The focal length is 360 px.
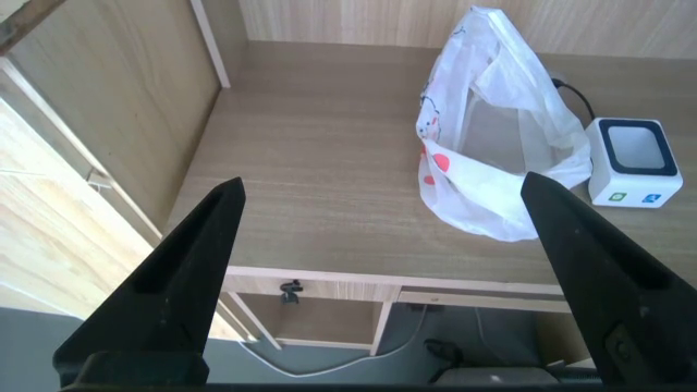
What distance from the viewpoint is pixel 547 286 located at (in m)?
0.431

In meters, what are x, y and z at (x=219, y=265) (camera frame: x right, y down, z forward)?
(-0.037, 0.018, 0.107)

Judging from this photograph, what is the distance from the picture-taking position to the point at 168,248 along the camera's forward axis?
9.0 centimetres

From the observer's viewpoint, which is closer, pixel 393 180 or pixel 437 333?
pixel 393 180

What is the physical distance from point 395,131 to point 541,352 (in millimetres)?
860

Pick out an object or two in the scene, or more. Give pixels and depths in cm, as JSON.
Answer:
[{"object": "bag", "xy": [491, 142], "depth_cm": 54.9}]

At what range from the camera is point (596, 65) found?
66.3cm

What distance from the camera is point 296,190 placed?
499 mm

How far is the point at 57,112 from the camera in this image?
322 millimetres

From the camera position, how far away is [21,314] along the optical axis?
113.4cm

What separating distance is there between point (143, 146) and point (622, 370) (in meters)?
0.487

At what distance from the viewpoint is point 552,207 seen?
10.8 centimetres

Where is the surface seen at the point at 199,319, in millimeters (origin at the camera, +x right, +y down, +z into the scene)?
(-38, 30, 94)

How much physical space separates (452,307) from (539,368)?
0.276 meters

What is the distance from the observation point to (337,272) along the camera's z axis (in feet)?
1.418

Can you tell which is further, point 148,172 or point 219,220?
point 148,172

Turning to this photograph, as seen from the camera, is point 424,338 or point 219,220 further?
point 424,338

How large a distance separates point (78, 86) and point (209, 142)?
21.0 centimetres
